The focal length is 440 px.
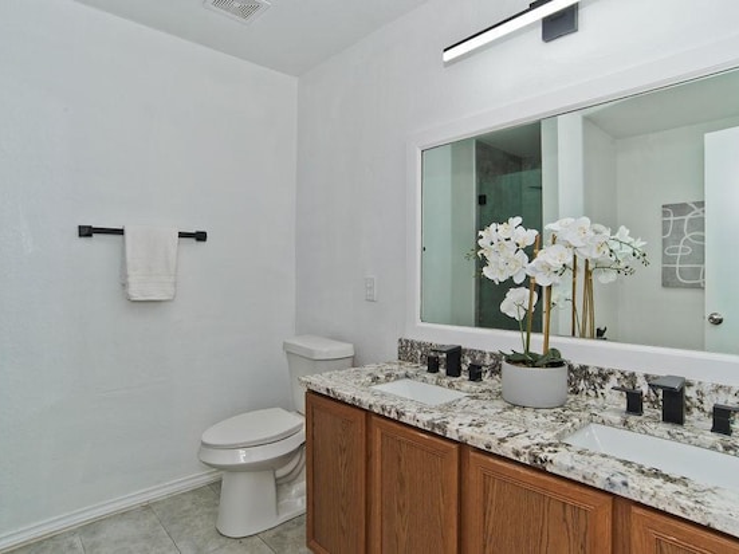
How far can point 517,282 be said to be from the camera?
1.36 m

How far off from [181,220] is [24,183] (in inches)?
25.6

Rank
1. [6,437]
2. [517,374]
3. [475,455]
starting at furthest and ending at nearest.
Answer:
[6,437], [517,374], [475,455]

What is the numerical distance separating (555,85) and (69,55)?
2.10 metres

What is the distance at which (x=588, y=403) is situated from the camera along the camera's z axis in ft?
4.23

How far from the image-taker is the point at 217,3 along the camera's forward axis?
1.99 m

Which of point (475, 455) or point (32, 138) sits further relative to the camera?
point (32, 138)

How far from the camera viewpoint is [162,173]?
2.29 metres

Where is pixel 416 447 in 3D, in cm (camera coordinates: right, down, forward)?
(13, 48, 122)

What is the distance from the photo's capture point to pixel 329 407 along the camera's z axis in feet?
5.08

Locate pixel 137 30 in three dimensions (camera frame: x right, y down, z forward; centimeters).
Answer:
(-114, -122, 220)

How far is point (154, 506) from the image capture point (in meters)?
2.19

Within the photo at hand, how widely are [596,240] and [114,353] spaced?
2.14 m

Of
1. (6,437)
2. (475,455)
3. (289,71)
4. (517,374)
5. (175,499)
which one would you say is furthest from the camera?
(289,71)

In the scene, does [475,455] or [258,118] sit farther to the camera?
[258,118]

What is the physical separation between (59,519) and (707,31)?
9.84ft

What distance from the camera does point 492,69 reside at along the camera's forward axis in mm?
1648

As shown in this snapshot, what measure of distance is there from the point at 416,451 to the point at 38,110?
6.97 feet

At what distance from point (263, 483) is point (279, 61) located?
223 cm

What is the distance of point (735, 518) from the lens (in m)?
0.67

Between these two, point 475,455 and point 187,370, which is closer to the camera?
point 475,455

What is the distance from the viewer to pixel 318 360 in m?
2.13

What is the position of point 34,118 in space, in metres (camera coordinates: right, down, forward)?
(-1.46, -0.69, 1.96)
